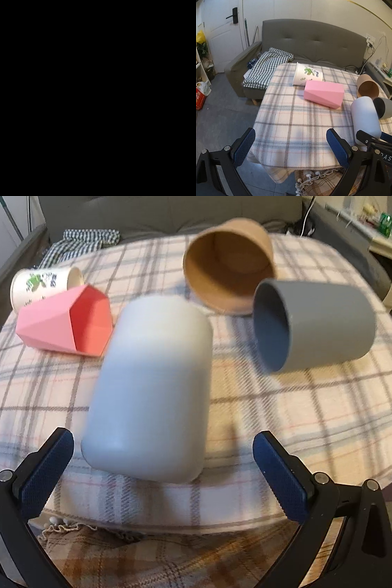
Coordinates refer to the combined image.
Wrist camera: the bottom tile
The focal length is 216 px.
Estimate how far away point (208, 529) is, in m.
0.111
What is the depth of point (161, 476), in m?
0.091
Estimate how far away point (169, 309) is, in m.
0.122
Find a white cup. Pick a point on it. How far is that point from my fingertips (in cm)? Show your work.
Where the fingertips would meet: at (166, 427), depth ≈ 12.9 cm
White cup: at (150, 388), depth ≈ 10.1 cm
Forward = object depth − fingertip depth = 10.1 − 12.9 = -2.8 cm
Right of the fingertips ≈ -0.8 cm
Down from the fingertips ≈ -2.7 cm
Total distance = √(forward² + right² + down²) = √((-2.8)² + (-0.8)² + (-2.7)²) = 4.0 cm
